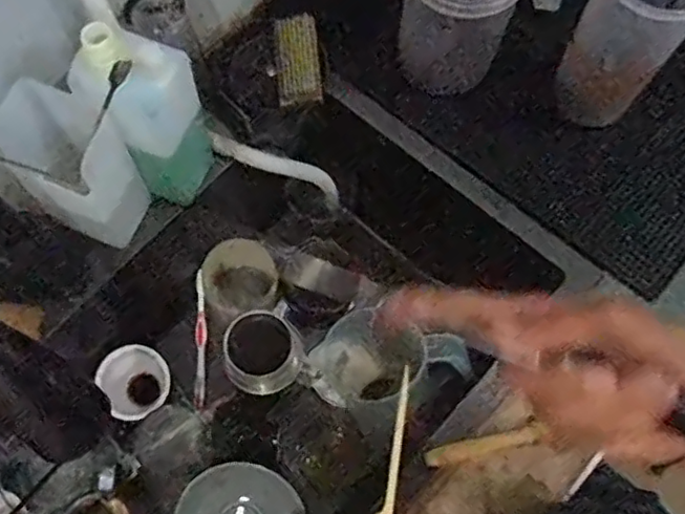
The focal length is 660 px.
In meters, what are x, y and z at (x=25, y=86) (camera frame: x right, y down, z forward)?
(-0.275, -0.146, 0.558)

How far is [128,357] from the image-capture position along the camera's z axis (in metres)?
0.76

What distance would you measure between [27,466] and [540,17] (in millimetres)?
786

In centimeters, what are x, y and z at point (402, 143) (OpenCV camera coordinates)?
(6.3, -12.3, 73.7)

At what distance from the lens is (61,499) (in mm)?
709

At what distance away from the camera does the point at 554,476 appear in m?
0.60

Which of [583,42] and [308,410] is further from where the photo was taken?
[308,410]

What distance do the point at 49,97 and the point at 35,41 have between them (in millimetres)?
47

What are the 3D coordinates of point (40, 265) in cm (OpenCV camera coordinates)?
(-30.2, 1.0, 63.5)

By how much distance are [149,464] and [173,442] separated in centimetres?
4.3

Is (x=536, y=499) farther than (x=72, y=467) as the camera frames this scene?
No

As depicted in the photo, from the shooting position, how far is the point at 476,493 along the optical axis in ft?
1.97

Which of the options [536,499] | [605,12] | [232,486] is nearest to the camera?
[536,499]

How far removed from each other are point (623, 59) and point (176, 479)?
695 mm

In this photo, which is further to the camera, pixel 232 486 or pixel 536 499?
pixel 232 486

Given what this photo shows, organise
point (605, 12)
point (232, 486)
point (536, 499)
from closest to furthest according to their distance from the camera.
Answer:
point (536, 499), point (605, 12), point (232, 486)

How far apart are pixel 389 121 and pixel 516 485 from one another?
0.40 m

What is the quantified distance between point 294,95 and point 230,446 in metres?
0.41

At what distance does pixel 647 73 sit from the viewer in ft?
2.28

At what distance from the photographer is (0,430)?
27.08 inches

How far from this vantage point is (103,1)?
0.56m

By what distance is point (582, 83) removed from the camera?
74.1cm

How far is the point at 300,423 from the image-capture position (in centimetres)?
78.7
